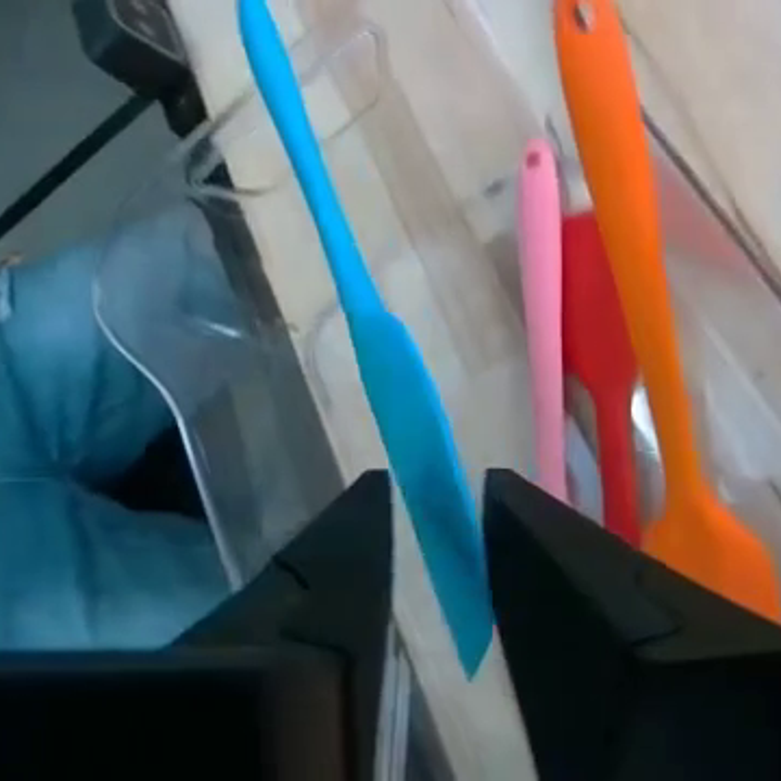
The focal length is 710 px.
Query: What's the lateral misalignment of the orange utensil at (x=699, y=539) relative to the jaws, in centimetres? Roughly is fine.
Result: 8 cm right
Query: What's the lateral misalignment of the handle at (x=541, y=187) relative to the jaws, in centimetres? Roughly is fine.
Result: 4 cm right
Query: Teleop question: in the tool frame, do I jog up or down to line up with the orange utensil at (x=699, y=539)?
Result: down
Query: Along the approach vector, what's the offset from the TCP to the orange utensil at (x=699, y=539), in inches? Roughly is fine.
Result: 3 in
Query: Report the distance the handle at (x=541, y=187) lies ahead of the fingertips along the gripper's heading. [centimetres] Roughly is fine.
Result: 16 cm
